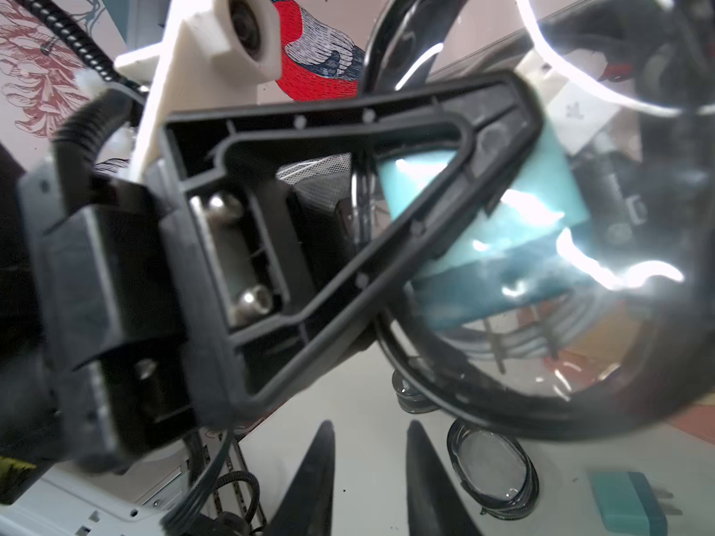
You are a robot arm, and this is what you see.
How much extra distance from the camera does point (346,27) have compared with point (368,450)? About 0.183 meters
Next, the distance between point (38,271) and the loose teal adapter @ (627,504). About 0.425 meters
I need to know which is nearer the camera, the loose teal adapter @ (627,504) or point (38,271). Point (38,271)
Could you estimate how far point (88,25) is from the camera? About 0.426 meters
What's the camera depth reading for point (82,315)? About 0.060 meters
